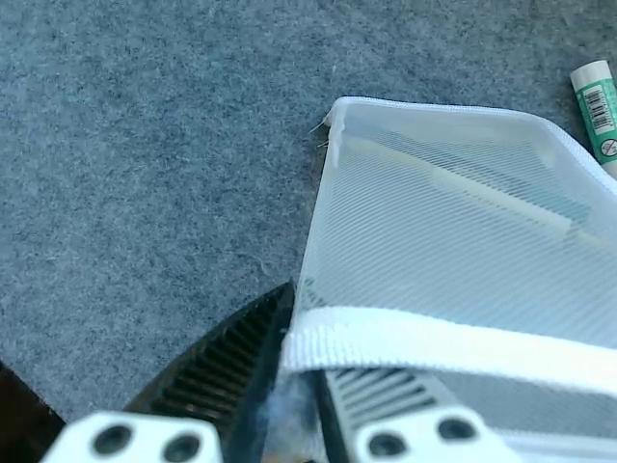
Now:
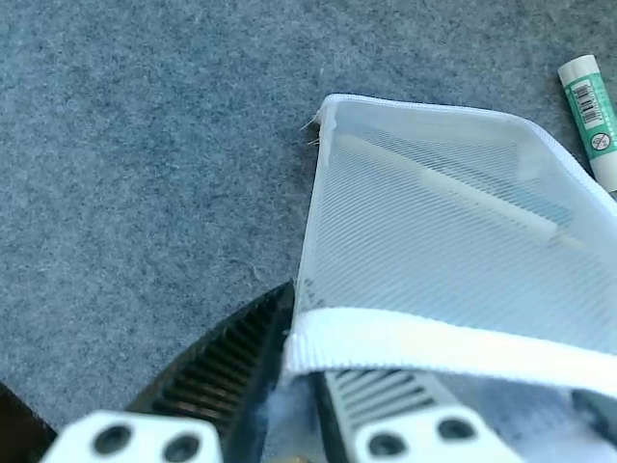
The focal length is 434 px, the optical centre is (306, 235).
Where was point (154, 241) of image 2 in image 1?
[163, 233]
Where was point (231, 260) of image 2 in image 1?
[239, 255]
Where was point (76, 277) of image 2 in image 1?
[85, 266]
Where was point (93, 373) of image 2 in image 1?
[99, 362]
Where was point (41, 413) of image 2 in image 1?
[48, 399]
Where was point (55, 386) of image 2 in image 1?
[62, 373]
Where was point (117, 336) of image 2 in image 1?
[124, 325]
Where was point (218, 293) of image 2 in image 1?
[225, 287]
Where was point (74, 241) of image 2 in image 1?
[84, 231]
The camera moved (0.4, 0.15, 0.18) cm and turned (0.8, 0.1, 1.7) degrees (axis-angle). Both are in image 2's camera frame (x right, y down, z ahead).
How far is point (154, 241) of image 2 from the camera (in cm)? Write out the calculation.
In image 1: (163, 233)
Lens distortion: small
With the camera's turn undone = (163, 233) rotated by (-0.8, -0.1, -1.7) degrees = (162, 243)
Disparity in x = 162 − 154 = 8 px, too small to triangulate
Depth ≈ 27.0 cm
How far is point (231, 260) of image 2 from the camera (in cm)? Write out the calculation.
In image 1: (239, 255)
Lens distortion: small
With the camera's turn undone = (239, 255) rotated by (-0.8, -0.1, -1.7) degrees = (239, 263)
Disparity in x = 239 − 231 = 8 px, too small to triangulate
Depth ≈ 26.6 cm
